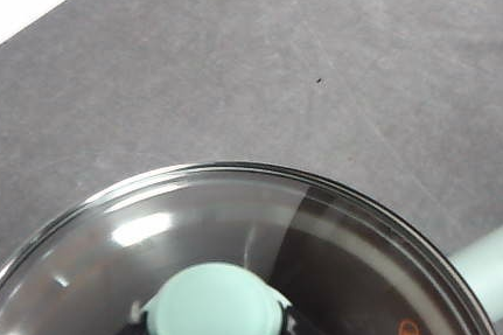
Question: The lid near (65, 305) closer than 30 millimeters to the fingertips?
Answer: no

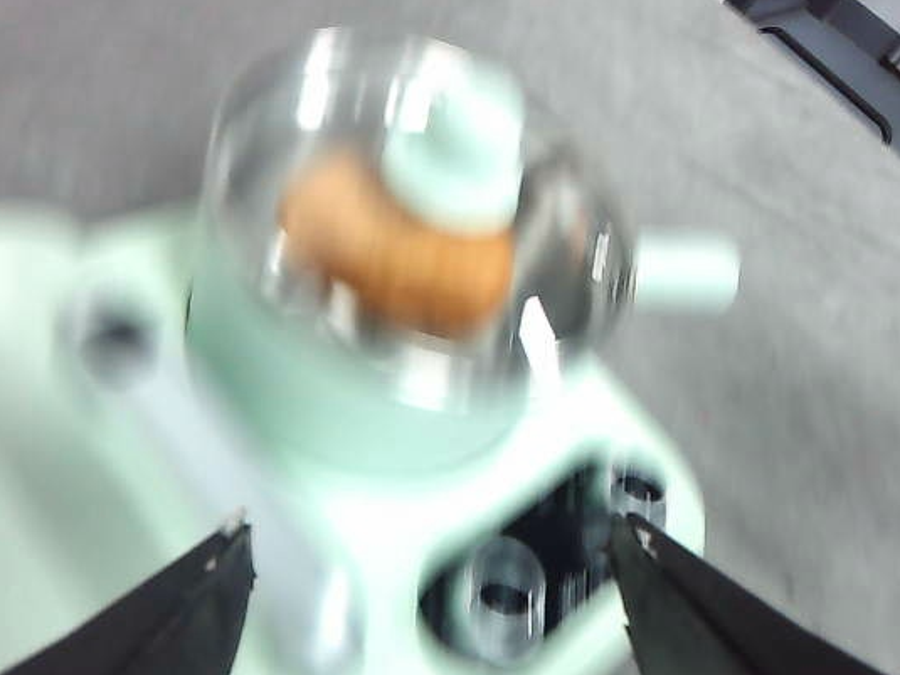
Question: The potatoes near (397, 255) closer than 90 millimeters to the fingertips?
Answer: no

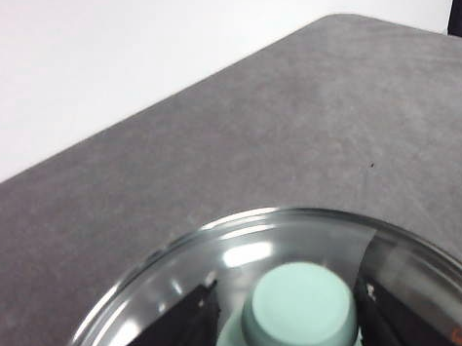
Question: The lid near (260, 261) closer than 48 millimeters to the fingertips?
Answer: no

